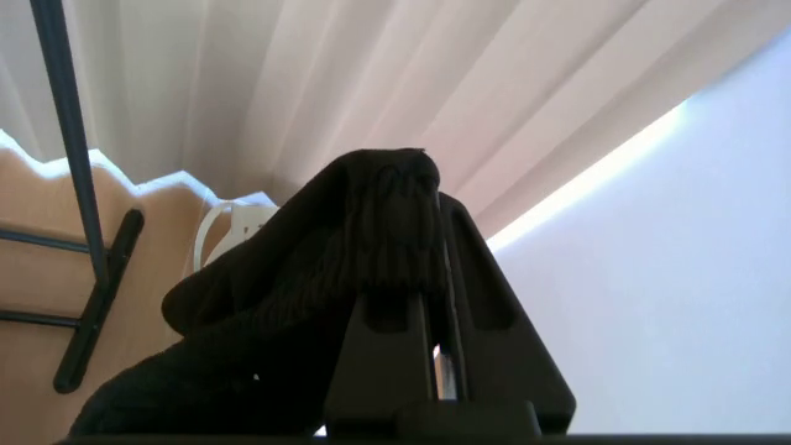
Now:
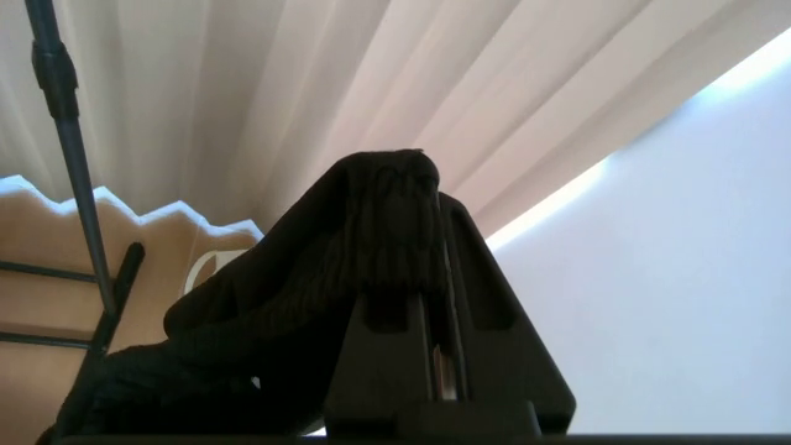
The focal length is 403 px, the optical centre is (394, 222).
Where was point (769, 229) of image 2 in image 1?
out of view
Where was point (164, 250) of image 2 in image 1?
[166, 219]
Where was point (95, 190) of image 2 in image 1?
[90, 157]
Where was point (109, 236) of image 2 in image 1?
[104, 203]
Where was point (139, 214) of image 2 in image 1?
[137, 182]
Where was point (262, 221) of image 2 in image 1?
[275, 193]
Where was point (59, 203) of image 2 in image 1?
[45, 163]
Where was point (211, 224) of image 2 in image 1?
[218, 196]
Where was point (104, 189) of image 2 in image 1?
[98, 153]
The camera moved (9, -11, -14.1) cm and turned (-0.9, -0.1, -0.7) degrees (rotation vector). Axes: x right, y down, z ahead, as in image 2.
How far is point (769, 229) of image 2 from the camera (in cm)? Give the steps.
Match in image 1: out of view, so can't triangulate
Estimated depth ≈ 70.0 cm
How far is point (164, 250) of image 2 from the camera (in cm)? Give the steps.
Match in image 1: (166, 219)
Lens distortion: small
With the camera's turn undone = (166, 219) rotated by (0.9, 0.1, 0.7) degrees = (167, 210)
Shift in y = 210 - 250 = -40 px
Pixels from centre = 210 - 222 = -12 px
Depth = (focal length × move down - pixels from centre × move ahead) / shift = (403 × (-11) - (-12) × (-14.1)) / (-40) = (-4433 - 169.2) / (-40) = -4602.2 / (-40) = 115.1 cm
